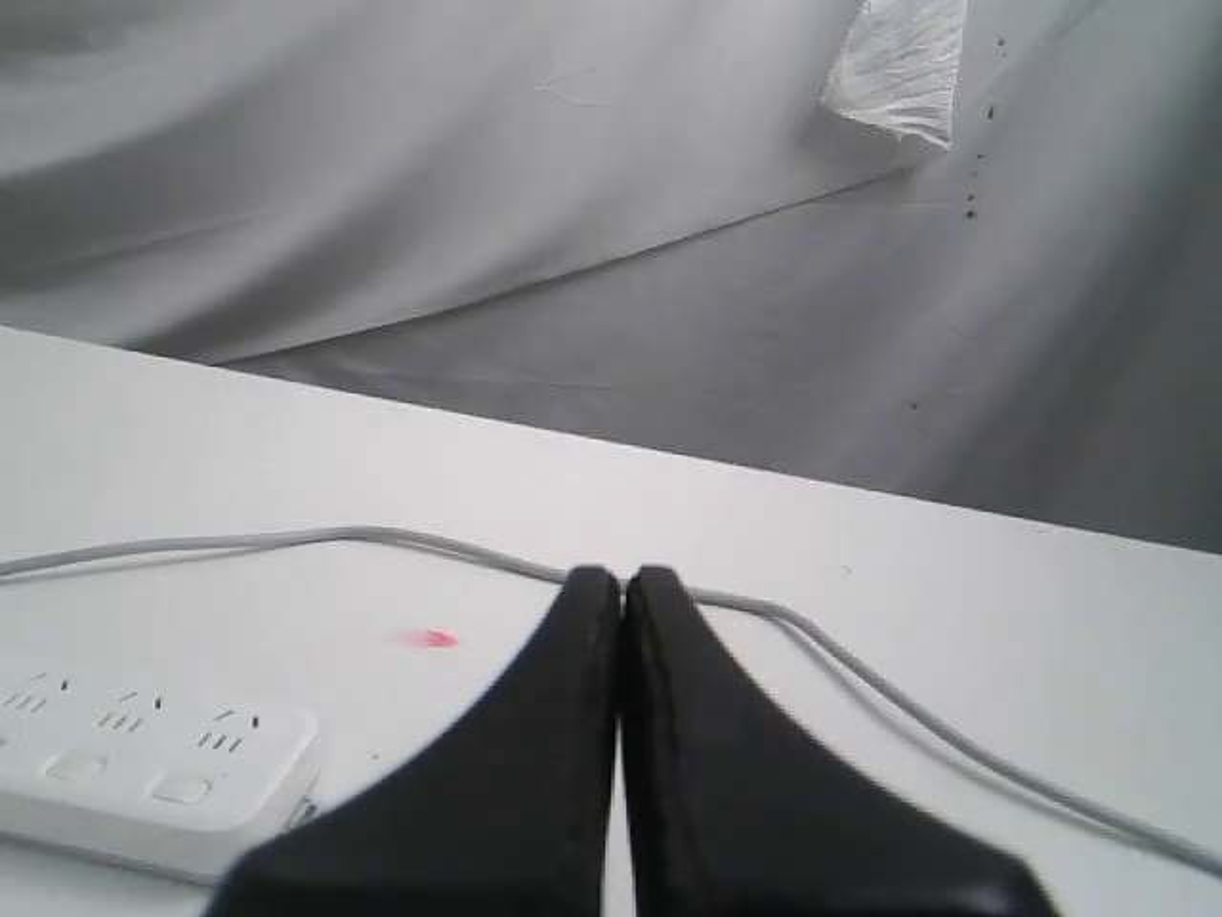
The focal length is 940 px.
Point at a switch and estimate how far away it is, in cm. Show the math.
Location: (176, 788)
Edges: (153, 789), (210, 789)
Size in the image = 210 - 153 = 57 px
Real size ~ 2.0 cm
Distance from the camera = focal length * real size / size in the image = 940 * 2.0 / 57 = 33.0 cm
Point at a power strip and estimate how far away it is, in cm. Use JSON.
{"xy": [128, 768], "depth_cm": 35.2}
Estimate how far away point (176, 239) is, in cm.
137.9
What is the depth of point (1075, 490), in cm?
122.9
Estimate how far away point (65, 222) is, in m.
1.40
